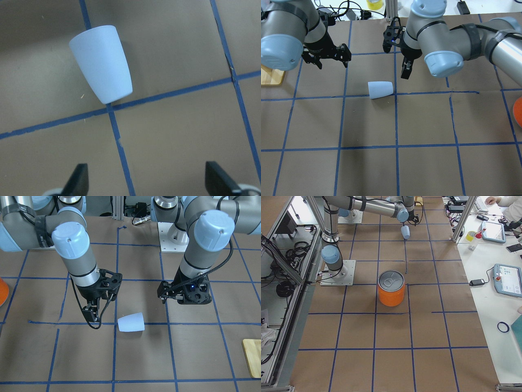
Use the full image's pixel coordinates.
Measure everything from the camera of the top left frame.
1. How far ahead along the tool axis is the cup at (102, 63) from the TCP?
0.123m
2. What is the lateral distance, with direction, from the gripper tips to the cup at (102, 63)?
0.055m to the left
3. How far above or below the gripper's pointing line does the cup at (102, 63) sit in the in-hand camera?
0.096m up
